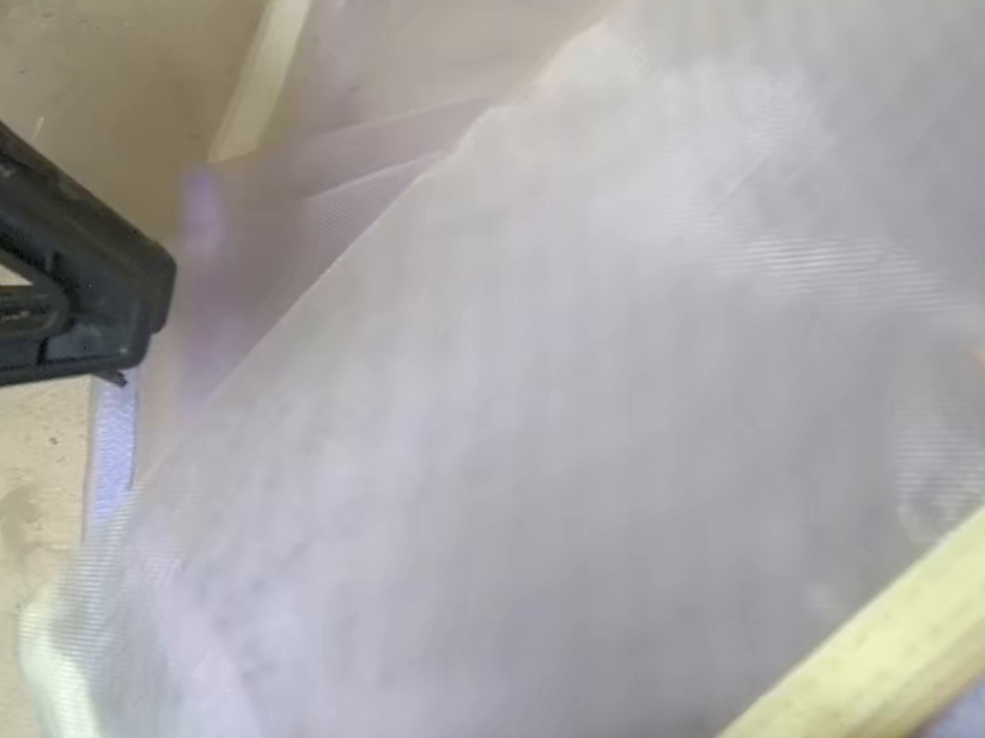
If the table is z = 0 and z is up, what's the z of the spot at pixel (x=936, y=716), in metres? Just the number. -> 0.027
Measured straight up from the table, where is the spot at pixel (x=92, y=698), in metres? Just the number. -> 0.023
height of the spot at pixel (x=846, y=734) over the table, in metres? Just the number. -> 0.030
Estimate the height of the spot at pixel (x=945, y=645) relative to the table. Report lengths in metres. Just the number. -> 0.032
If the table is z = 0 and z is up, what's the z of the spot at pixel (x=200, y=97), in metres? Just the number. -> 0.000
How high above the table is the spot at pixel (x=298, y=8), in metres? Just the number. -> 0.016
